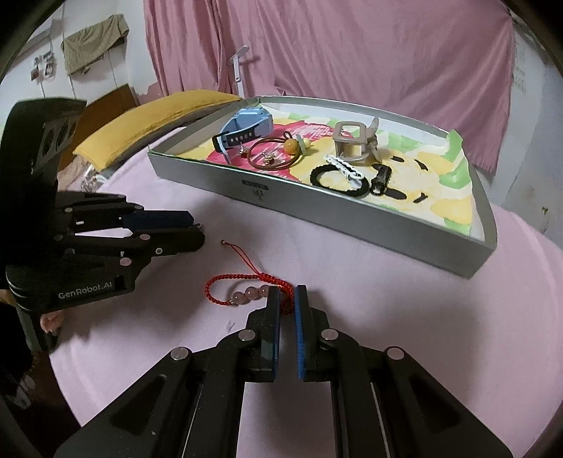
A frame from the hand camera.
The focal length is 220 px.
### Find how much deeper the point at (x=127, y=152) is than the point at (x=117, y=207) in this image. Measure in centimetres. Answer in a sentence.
My estimate is 32 cm.

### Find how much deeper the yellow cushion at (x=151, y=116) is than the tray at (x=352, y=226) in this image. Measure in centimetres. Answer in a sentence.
My estimate is 37 cm.

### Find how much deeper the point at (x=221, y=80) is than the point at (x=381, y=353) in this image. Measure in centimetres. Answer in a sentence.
My estimate is 102 cm.

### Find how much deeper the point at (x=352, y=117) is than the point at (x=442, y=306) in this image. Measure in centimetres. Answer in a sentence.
My estimate is 18 cm.

